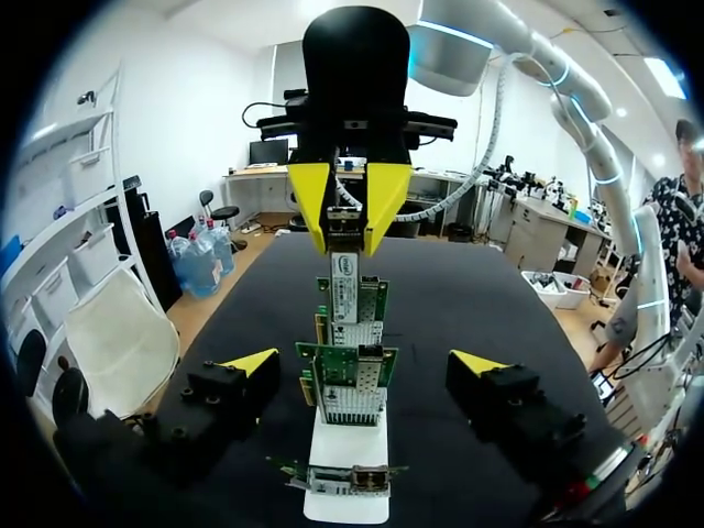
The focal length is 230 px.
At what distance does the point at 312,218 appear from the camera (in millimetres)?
124

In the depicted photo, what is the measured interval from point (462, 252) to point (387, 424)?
514 mm

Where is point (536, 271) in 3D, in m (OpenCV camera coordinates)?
(1.545, 0.019, 1.641)

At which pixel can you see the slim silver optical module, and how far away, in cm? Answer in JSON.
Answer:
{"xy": [343, 274], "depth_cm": 12.8}

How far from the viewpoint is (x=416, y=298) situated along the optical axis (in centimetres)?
42.7

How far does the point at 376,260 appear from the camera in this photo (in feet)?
1.799

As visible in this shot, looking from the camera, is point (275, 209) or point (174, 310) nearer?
point (174, 310)

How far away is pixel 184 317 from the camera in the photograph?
4.222 feet

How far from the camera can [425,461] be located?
177mm

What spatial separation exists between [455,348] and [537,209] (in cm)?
186.9

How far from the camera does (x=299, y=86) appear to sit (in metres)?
2.257

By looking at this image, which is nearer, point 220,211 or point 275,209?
point 220,211

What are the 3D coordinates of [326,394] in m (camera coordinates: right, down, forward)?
(-0.029, 0.101, 0.165)

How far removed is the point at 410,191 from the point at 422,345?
104.29 inches

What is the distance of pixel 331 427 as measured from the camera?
0.206 metres

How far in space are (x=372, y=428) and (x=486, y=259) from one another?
54.8 centimetres

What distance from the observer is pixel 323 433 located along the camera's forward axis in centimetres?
19.9

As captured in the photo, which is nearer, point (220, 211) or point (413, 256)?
point (413, 256)
